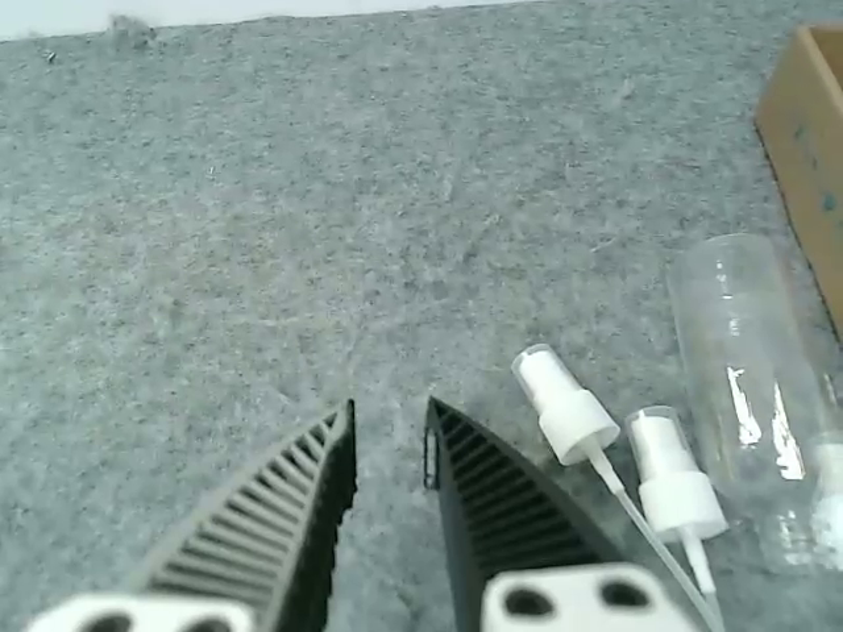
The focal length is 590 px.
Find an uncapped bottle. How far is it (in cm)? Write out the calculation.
Pixel: (758, 382)
Edges: (720, 237), (802, 566)
Apparent size = √((802 - 720)² + (566 - 237)²) = 339 px
True size ≈ 11.2 cm
Depth = focal length · true size / apparent size = 590 · 11.2 / 339 = 19.5 cm
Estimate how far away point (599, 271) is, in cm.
23.2
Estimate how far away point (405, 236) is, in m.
0.247
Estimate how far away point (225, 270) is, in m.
0.243
